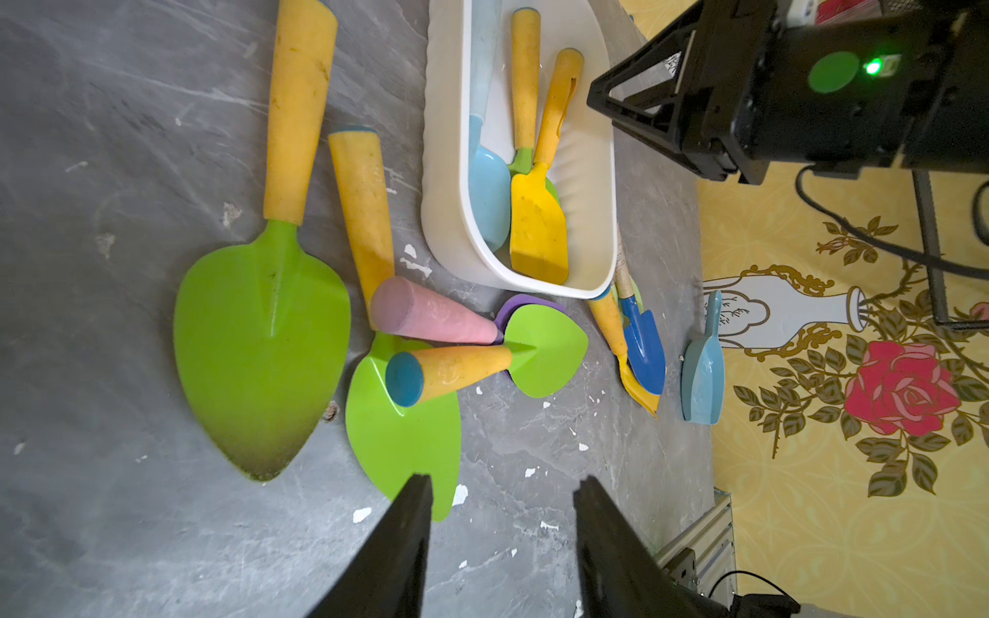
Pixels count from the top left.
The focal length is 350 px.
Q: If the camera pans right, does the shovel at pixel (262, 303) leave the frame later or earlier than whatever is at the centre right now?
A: earlier
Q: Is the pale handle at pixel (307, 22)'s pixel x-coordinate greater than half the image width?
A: no
